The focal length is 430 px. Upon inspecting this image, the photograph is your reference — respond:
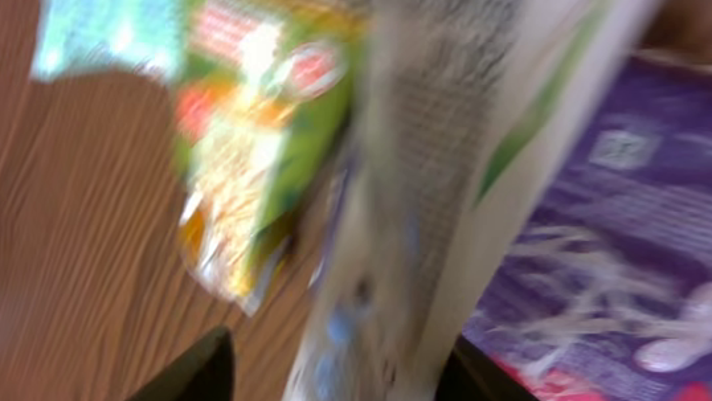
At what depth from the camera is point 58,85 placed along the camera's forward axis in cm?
20.3

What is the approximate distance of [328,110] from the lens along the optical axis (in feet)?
0.399

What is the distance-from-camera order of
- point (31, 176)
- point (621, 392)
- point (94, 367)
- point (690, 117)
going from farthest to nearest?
point (94, 367) > point (31, 176) > point (621, 392) > point (690, 117)

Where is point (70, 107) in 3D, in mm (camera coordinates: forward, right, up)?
(206, -144, 47)

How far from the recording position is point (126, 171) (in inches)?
8.38

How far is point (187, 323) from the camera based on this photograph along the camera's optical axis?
9.61 inches

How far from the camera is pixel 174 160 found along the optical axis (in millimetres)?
203

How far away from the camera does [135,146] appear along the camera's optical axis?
0.673ft

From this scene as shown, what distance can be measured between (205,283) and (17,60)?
14.8 cm

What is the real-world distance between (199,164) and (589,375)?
12.9cm

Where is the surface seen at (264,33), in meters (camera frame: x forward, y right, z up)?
(0.108, -0.024, 0.043)

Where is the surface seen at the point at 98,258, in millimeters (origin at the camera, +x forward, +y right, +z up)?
(243, -151, -34)

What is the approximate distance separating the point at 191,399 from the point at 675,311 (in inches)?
4.66

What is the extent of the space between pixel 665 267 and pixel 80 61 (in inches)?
8.41

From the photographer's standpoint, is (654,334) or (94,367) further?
(94,367)

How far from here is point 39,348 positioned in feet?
0.959

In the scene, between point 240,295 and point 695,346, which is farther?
point 240,295

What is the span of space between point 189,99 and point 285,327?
14.3cm

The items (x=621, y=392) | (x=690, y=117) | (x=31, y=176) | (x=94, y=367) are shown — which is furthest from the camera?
(x=94, y=367)

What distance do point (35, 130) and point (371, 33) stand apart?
20.3 cm

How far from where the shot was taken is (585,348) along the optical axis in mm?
121

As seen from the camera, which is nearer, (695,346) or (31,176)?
(695,346)

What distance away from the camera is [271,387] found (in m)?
0.247
